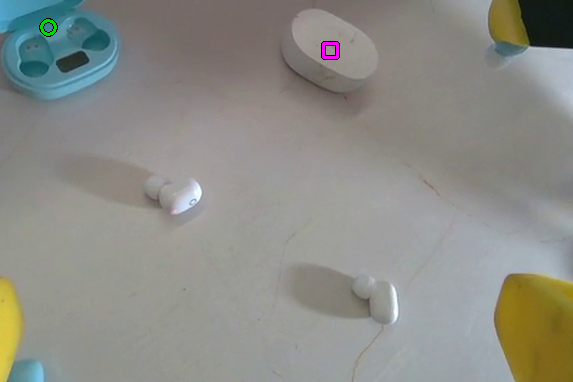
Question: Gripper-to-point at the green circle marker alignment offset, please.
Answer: Left 4.2 in and up 0.4 in.

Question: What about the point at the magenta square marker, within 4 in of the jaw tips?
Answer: No.

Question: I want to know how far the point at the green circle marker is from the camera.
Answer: 9.6 in.

